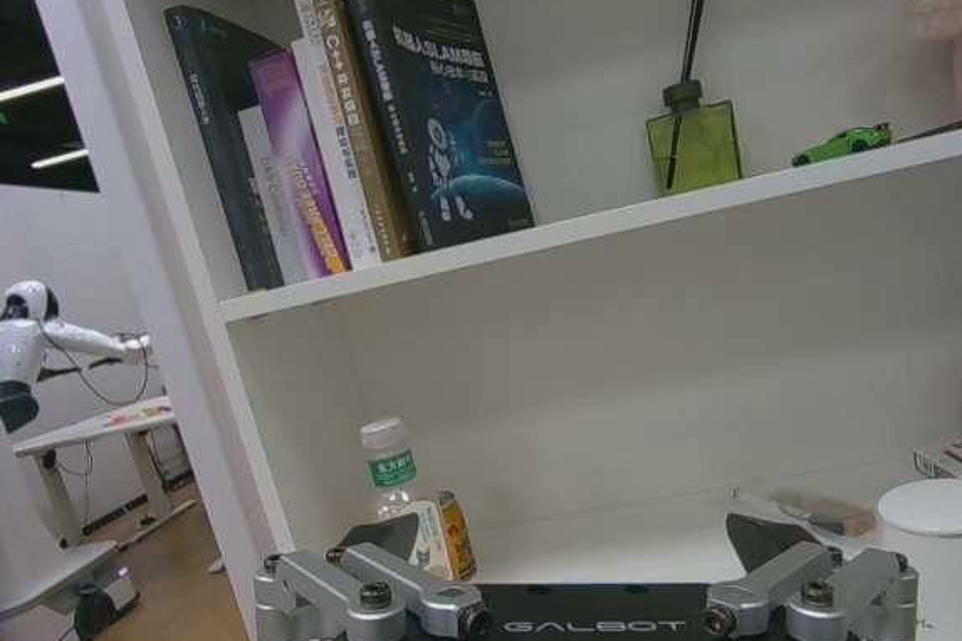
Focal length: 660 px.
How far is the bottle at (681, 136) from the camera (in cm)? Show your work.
Real span ≈ 8.5 cm
Endpoints: (650, 143), (734, 126)
Span in pixels = √((734 - 650)² + (143 - 126)²) = 86 px
Distance = focal length × real span / span in pixels = 660 × 8.5 / 86 = 65.2 cm
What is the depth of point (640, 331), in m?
0.759
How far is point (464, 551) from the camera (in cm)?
68.6
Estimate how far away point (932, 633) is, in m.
0.438
